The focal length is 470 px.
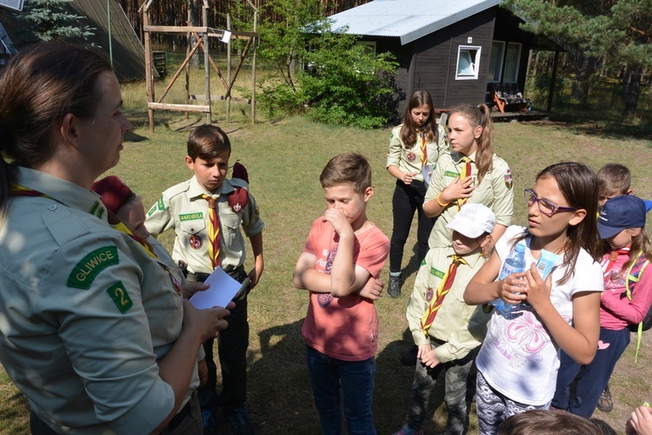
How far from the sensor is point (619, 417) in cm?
337

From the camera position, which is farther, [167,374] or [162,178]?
[162,178]

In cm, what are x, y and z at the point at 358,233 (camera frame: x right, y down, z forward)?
(17, 8, 240)

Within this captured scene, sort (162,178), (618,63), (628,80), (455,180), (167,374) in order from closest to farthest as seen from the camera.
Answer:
(167,374), (455,180), (162,178), (618,63), (628,80)

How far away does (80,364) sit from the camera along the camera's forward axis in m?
1.06

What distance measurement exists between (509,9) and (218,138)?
47.5 feet

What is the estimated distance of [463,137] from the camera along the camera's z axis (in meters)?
3.57

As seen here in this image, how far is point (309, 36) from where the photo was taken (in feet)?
46.5

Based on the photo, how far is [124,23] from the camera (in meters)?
19.8

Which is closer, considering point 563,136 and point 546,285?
point 546,285

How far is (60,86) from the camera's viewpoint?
1.12 meters

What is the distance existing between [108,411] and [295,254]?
473cm

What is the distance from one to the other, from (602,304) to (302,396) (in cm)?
209

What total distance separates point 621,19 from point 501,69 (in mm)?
4996

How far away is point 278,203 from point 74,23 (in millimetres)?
12988

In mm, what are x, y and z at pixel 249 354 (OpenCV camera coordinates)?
(-628, 1131, 3904)

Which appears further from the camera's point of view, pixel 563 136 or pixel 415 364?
pixel 563 136

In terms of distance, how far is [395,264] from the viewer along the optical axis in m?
4.92

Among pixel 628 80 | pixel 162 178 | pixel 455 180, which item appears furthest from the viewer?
pixel 628 80

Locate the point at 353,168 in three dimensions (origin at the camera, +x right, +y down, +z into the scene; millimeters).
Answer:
(135, -242, 2326)

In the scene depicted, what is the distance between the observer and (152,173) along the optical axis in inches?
341

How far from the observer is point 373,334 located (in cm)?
242

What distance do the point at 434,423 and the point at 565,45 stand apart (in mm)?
15522
